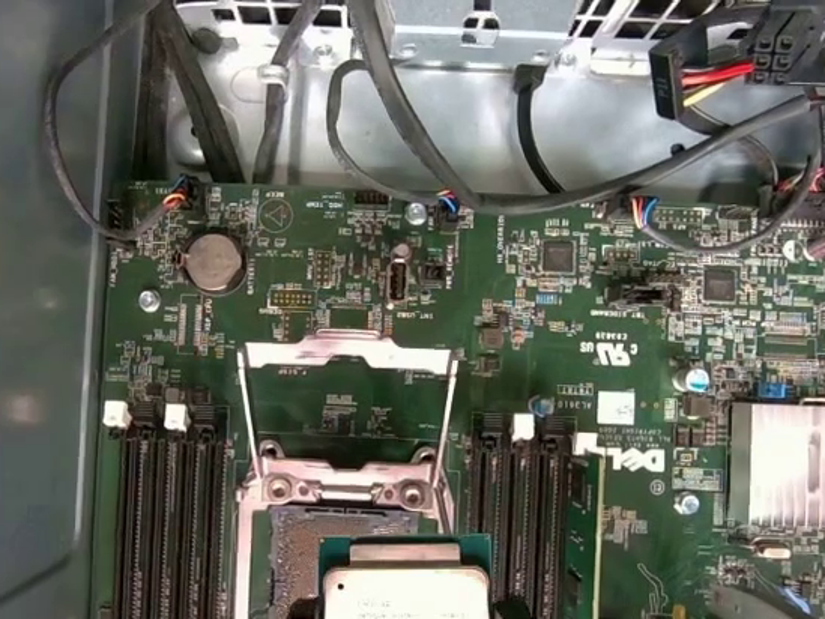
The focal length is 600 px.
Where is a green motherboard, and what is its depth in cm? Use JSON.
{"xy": [618, 359], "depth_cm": 21.1}
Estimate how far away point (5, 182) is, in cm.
15.8
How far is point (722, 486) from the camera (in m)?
0.209
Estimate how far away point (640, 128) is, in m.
0.227
